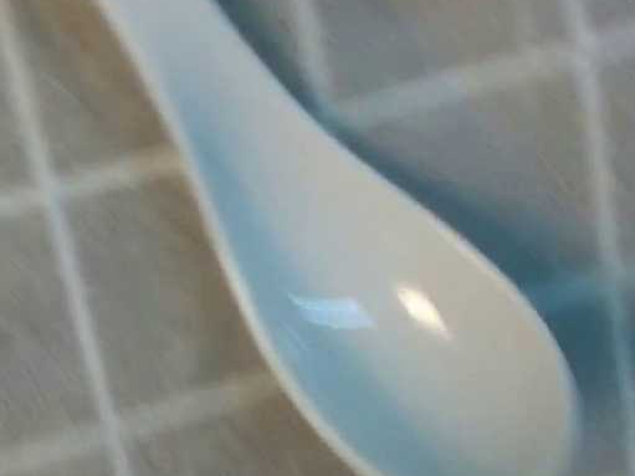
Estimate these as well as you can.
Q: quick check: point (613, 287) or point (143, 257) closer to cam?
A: point (143, 257)
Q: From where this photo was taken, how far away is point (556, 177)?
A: about 21.3 cm
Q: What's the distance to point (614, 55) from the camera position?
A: about 21.5 cm
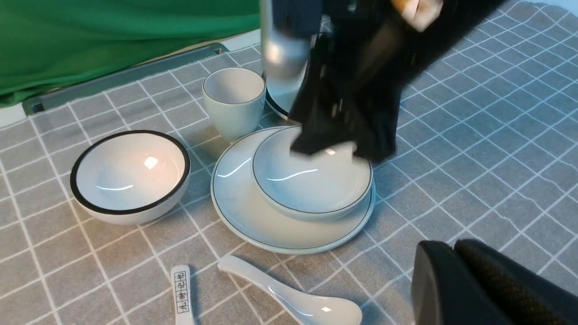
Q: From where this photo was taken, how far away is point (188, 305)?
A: about 36.5 cm
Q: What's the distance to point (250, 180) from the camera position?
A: about 46.6 cm
